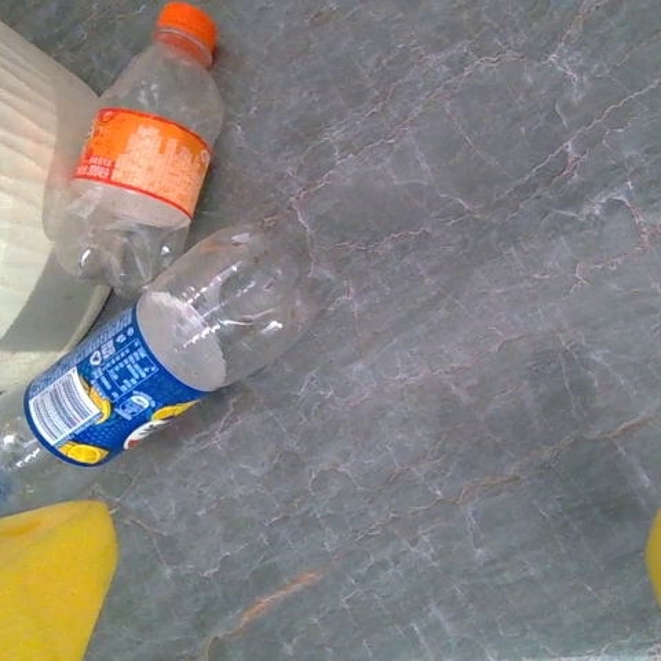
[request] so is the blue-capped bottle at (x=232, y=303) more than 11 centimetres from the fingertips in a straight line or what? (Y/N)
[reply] Y
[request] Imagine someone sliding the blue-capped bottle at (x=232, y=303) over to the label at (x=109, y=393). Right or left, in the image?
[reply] left
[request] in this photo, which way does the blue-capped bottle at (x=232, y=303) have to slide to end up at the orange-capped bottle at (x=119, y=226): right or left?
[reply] left
